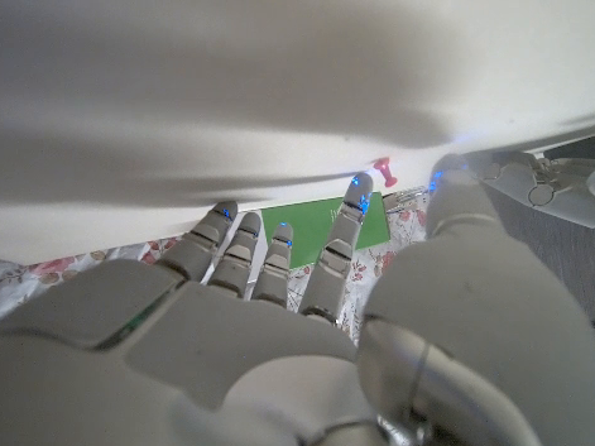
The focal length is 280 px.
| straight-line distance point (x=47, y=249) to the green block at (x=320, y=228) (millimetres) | 223 |
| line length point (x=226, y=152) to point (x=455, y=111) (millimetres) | 86 |
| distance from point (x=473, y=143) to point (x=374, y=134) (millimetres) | 96 |
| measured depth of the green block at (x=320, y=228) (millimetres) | 292 |
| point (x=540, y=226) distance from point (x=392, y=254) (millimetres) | 1681 |
